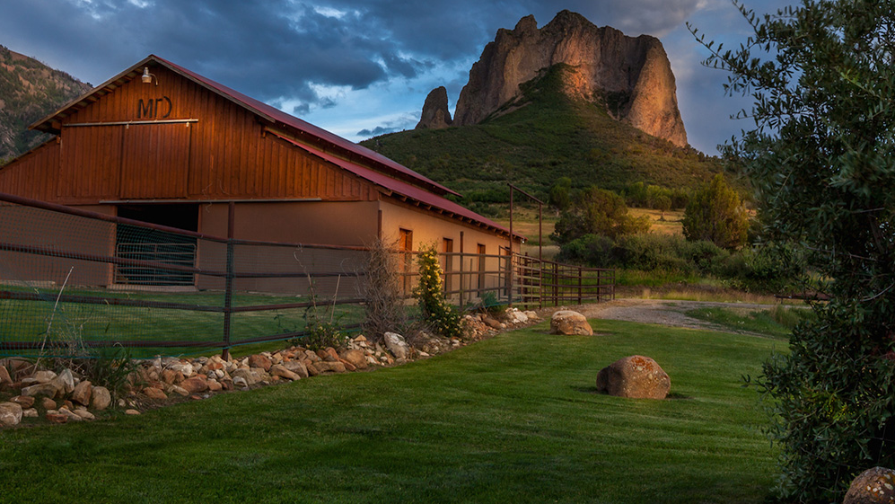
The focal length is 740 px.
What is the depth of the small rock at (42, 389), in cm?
596.9
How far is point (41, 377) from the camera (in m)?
6.062
